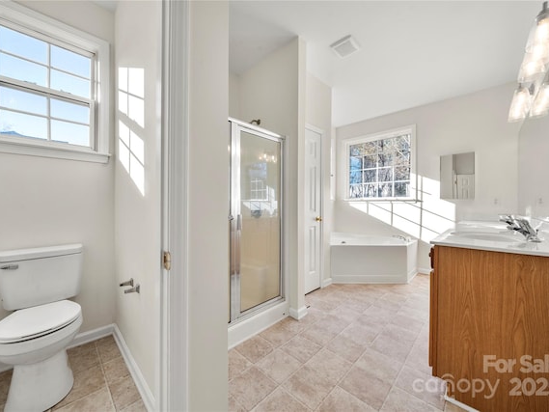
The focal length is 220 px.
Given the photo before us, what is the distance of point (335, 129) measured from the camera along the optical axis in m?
4.61

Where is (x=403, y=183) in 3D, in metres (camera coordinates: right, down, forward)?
(2.27, -0.38, 3.85)

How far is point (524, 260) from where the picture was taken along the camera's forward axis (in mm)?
1071

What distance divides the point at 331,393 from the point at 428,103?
409 cm

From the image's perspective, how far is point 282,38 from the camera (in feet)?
7.14

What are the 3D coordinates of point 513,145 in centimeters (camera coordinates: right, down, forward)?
(311, -79, 285)

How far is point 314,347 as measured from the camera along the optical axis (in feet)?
5.67

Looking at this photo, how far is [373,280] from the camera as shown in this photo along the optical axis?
3090 millimetres

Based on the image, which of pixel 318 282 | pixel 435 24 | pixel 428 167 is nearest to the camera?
pixel 435 24

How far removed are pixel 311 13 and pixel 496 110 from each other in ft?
9.60

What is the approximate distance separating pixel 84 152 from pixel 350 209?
4078 mm

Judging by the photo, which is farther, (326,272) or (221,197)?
(326,272)

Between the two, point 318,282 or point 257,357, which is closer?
point 257,357

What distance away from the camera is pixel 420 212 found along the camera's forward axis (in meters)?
3.61

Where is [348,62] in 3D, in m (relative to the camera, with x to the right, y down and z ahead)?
(0.85, -1.64, 2.51)

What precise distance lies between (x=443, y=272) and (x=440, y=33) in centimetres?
220

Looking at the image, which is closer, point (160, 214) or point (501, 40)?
point (160, 214)

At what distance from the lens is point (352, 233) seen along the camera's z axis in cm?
435

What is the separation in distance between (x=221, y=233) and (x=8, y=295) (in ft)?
5.38

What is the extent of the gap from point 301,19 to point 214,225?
2.07 metres

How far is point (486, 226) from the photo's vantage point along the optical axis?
2.29m

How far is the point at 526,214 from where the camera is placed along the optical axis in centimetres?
230

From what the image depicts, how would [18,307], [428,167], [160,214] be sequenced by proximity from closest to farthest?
[160,214], [18,307], [428,167]
